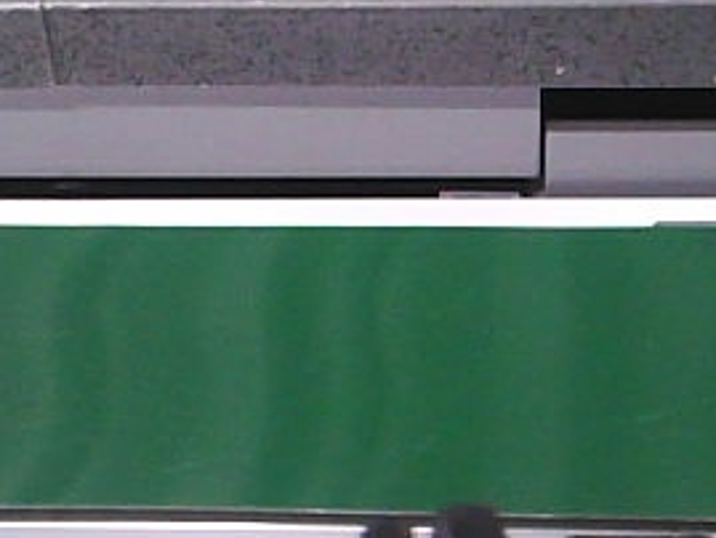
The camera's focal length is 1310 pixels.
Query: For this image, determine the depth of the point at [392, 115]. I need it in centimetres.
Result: 60.0cm.
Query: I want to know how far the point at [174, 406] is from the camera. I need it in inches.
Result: 13.5in.
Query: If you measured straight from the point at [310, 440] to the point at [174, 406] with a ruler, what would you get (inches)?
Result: 1.6in.
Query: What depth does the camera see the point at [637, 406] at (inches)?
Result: 13.1in.
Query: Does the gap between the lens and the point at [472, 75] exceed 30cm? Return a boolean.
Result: True
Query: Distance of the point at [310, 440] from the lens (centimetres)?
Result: 32.7cm.
